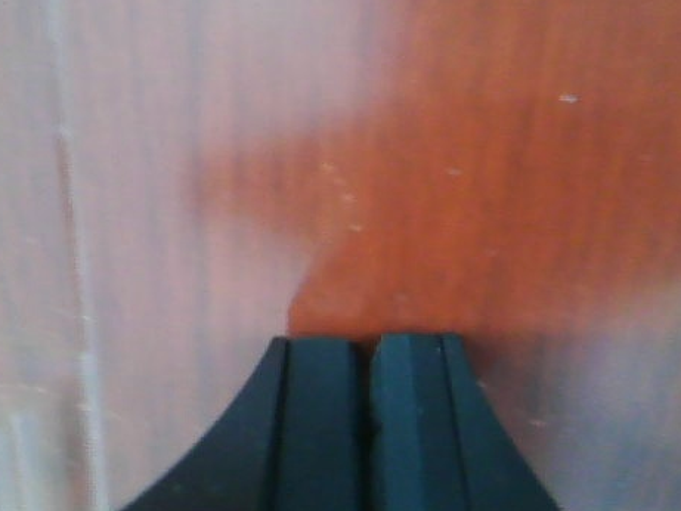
### Estimate the true distance between pixel <672, 120> and pixel <361, 151>. (Unit: meters)
0.044 m.

### Say which is more distant from the camera: pixel <640, 482> or pixel <672, 120>.
Pixel <640, 482>.

### distance from pixel <440, 399> to pixel <534, 222>? (Unit: meters)
0.031 m.

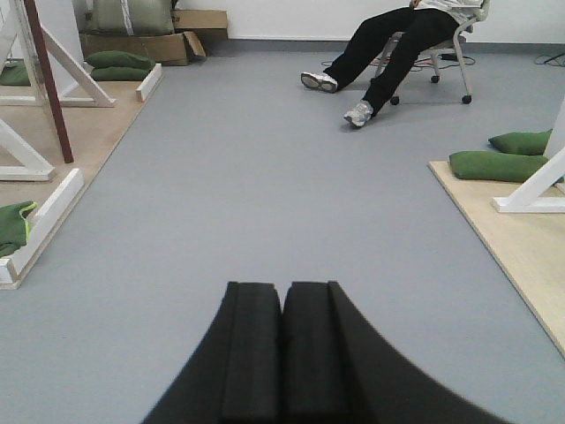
### Estimate the true distance between pixel <169, 88> and pixel <128, 150>. (Unit: meters)
1.016 m.

### Say which is more distant from the camera: pixel <382, 344> or pixel <169, 88>.
Pixel <169, 88>.

### distance from pixel <93, 93> to pixel <382, 344>? (Unit: meters)
2.855 m.

